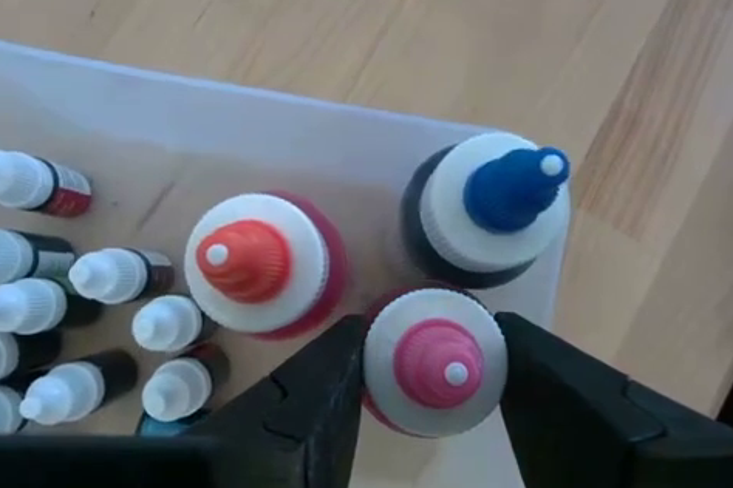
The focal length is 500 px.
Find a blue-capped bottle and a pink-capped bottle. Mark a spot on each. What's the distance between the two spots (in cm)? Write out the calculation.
Blue-capped bottle: at (489, 209), depth ≈ 9.7 cm
Pink-capped bottle: at (436, 362), depth ≈ 8.7 cm
Difference in the image plane ≈ 3.0 cm
Depth difference = 9.7 − 8.7 = 1.0 cm
Straight-line distance = √(difference in the image plane² + depth difference²) = √(3.0² + 1.0²) = 3.2 cm
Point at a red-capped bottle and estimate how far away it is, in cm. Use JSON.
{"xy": [255, 261], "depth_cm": 9.3}
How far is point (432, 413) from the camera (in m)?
0.090
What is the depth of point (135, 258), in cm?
15.9
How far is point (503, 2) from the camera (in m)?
0.205
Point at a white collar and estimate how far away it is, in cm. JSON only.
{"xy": [376, 380], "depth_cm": 9.1}
